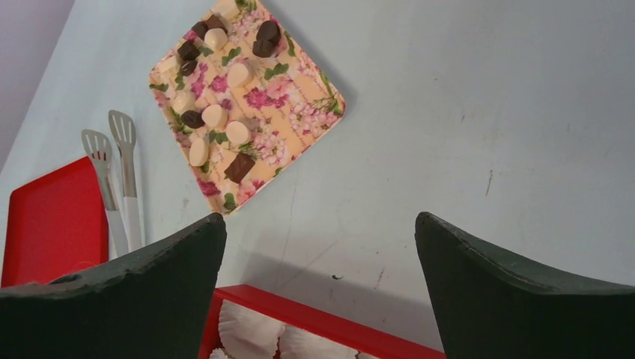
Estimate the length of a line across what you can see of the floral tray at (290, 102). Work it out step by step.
Physical size ≈ 21.5 cm
Edge pixels: (181, 147), (299, 46)
Size in pixels = √((299 - 181)² + (147 - 46)²) = 155 px
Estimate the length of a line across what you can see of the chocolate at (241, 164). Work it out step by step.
Physical size ≈ 3.9 cm
Edge pixels: (230, 179), (249, 155)
Size in pixels = √((249 - 230)² + (179 - 155)²) = 31 px
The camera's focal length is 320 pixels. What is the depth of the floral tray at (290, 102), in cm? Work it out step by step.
Depth = focal length · physical size / size in pixels = 320 · 21.5 / 155 = 44.4 cm
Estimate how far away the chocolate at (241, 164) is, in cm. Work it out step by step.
Depth = focal length · physical size / size in pixels = 320 · 3.9 / 31 = 40.3 cm
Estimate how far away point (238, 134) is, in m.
0.409
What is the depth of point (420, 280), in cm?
31.1
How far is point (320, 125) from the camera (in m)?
0.387
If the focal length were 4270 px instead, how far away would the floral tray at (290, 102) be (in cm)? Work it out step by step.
Depth = focal length · physical size / size in pixels = 4270 · 21.5 / 155 = 592.3 cm
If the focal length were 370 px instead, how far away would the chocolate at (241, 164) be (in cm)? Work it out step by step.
Depth = focal length · physical size / size in pixels = 370 · 3.9 / 31 = 46.5 cm
